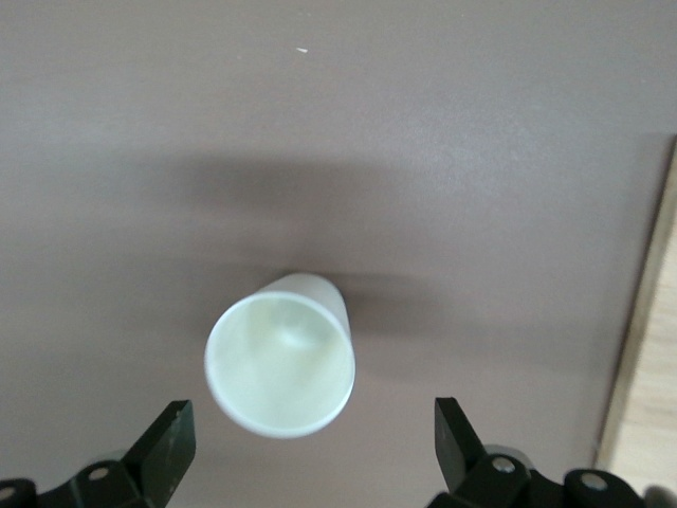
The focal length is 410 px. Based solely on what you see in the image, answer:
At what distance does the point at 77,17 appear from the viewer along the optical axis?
0.25 meters

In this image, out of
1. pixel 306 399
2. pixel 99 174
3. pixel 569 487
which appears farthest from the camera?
pixel 99 174

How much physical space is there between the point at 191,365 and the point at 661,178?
13.06 inches

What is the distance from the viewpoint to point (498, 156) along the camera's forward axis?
0.824 feet

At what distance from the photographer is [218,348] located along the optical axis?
0.21 metres

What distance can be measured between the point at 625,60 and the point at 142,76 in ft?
0.96

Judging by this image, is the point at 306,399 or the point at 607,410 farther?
the point at 607,410

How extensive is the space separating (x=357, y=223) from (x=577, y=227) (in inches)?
5.46

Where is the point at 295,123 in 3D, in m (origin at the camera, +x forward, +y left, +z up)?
(0.257, 0.028, 0.083)

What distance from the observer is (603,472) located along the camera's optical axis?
96 millimetres

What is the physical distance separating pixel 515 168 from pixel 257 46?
17.6 centimetres

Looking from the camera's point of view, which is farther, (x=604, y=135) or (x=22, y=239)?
(x=22, y=239)

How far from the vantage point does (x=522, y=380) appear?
27.9 centimetres

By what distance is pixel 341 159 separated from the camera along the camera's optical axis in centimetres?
25.9

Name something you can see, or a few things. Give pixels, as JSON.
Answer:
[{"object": "cup", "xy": [280, 355]}]

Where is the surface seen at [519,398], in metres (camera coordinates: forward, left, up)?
(0.282, -0.124, -0.099)

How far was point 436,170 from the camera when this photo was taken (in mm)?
256

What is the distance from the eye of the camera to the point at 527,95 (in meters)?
0.24
